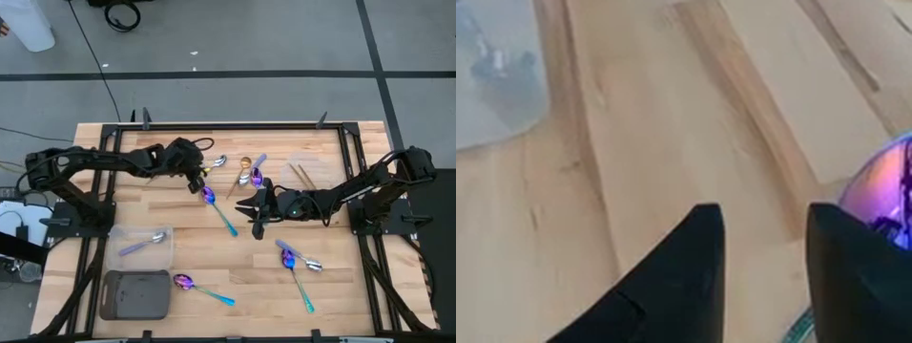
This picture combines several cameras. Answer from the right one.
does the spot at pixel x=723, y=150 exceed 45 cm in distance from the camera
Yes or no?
no

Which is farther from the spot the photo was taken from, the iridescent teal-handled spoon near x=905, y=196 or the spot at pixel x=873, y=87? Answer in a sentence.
Checking the iridescent teal-handled spoon near x=905, y=196 against the spot at pixel x=873, y=87, the farther from the camera turns out to be the spot at pixel x=873, y=87.

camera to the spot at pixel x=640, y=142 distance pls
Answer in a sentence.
Along the camera's viewing axis, the spot at pixel x=640, y=142 is 33.7 cm out.

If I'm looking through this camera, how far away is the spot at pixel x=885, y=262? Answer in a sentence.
The distance between the lens and the spot at pixel x=885, y=262 is 8.3 cm.

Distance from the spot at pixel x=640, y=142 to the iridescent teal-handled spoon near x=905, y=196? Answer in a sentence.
The segment joining the iridescent teal-handled spoon near x=905, y=196 and the spot at pixel x=640, y=142 has a length of 13.5 cm.

